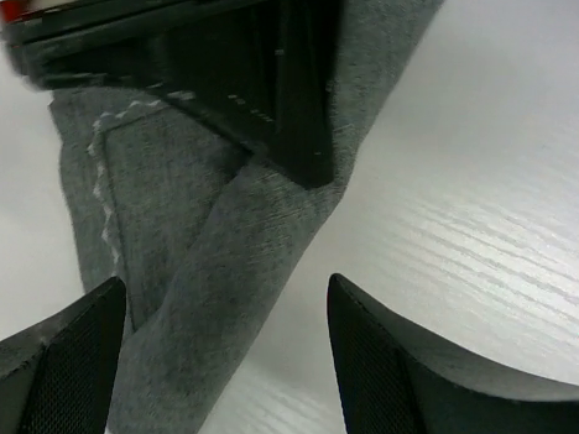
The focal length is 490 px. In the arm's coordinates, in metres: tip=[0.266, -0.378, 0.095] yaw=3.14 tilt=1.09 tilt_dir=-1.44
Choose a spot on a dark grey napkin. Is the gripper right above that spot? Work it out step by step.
Dark grey napkin: pixel (204, 230)
Where the gripper would land: (246, 296)
Offset right in the image ≈ -0.020 m
Offset up in the image ≈ 0.030 m
Image right, in the arm's axes = (cos(yaw), sin(yaw)) = (cos(3.14), sin(3.14)) = (-1.000, 0.002)
Image up, in the arm's axes = (-sin(yaw), cos(yaw)) = (-0.002, -1.000)
Move = offset right × image right + offset up × image up = -0.020 × (-1.000, 0.002) + 0.030 × (-0.002, -1.000) = (0.020, -0.030) m
Target = tip + move = (0.266, -0.378) + (0.020, -0.030) = (0.286, -0.408) m
Length of the move = √(0.020² + (-0.030)²) = 0.036 m
Lined up (within 0.02 m)? 0.036 ≥ 0.02, so no
